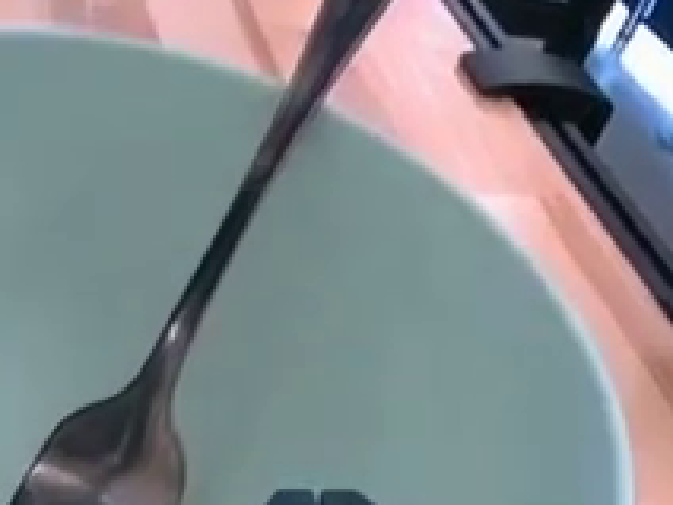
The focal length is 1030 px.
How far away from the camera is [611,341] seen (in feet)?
1.050

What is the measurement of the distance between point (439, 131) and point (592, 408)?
0.232m

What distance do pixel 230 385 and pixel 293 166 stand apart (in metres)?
0.047

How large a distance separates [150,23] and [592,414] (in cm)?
26.9

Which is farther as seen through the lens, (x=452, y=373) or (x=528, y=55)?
(x=528, y=55)

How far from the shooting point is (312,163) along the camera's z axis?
8.43 inches

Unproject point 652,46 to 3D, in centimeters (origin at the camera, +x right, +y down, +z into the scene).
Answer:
(78.7, -51.2, 276.0)

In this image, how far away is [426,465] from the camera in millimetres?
188

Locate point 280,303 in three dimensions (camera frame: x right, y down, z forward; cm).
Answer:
(-1.2, 1.1, 20.9)

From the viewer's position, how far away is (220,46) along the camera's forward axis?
15.28 inches

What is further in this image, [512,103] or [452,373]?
[512,103]

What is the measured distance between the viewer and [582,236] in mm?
364

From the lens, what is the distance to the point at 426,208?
0.676ft

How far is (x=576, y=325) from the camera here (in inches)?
7.14

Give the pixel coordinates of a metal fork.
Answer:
(176,357)

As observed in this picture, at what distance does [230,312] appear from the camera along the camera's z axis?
211 millimetres

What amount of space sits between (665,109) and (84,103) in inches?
102.28

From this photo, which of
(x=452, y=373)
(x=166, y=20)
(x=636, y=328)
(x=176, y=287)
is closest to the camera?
(x=452, y=373)
